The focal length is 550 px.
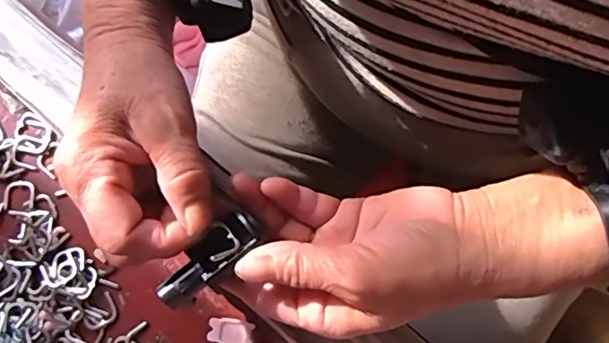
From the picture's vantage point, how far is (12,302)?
0.972 feet

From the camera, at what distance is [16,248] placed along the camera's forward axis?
30.6cm

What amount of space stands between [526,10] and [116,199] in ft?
0.54

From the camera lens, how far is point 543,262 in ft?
0.74

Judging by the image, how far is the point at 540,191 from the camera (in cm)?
24.1

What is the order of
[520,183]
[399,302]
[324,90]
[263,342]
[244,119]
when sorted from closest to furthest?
[399,302] < [520,183] < [263,342] < [324,90] < [244,119]

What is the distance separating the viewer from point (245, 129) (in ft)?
1.30

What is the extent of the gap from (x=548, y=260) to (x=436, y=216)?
48 millimetres

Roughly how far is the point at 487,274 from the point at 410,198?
5.0 centimetres

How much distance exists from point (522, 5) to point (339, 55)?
144 millimetres

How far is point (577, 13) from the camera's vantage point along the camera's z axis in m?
0.17

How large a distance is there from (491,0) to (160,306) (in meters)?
0.22

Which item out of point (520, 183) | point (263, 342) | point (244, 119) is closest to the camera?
point (520, 183)

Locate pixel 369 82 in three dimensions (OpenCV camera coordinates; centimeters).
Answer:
(3.6, -4.9, 31.0)

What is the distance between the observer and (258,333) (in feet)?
0.95

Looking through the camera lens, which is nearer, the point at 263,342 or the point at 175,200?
the point at 175,200

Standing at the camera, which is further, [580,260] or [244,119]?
[244,119]

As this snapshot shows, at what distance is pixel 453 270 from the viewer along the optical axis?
0.22 metres

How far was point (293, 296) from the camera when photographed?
0.809 ft

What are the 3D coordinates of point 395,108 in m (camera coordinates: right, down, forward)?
(0.051, -0.035, 0.315)

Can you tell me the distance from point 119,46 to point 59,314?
153 mm

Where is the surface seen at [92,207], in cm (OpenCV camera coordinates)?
(-8.7, 1.5, 22.4)

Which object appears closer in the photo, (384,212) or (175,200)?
(175,200)
